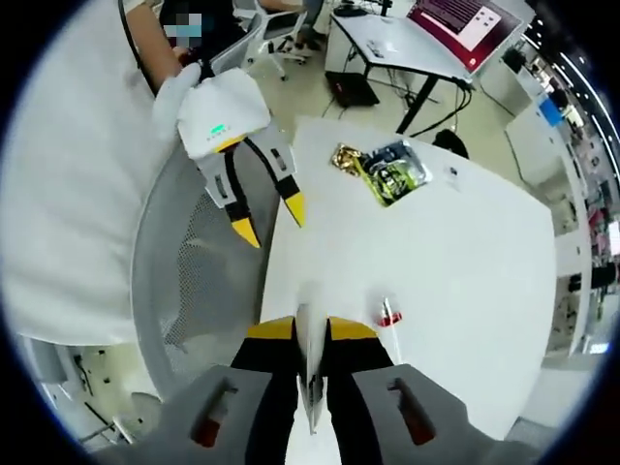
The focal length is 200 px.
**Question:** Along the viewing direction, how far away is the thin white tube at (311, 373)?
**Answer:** Depth: 8 cm.

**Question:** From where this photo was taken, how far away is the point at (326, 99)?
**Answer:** Its depth is about 133 cm.

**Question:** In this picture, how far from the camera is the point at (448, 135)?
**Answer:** The depth is 102 cm.

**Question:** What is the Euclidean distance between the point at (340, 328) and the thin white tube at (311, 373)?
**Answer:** My estimate is 3 cm.

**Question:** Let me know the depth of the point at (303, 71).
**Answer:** About 141 cm.

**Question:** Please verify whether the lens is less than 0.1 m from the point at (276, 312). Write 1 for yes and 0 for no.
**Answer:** 0

